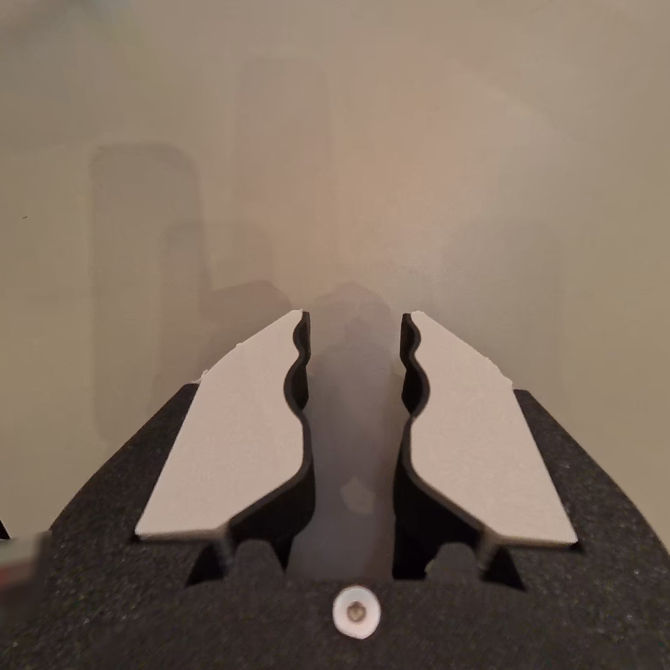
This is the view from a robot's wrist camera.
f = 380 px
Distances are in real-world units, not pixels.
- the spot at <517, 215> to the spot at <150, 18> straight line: 24.2 cm
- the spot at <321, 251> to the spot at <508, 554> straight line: 14.3 cm
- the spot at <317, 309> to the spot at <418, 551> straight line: 10.1 cm
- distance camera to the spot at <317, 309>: 16.8 cm
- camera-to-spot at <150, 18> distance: 24.0 cm
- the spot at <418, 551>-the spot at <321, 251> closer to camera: the spot at <418, 551>
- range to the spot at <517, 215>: 17.4 cm
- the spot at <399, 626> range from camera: 4.6 cm
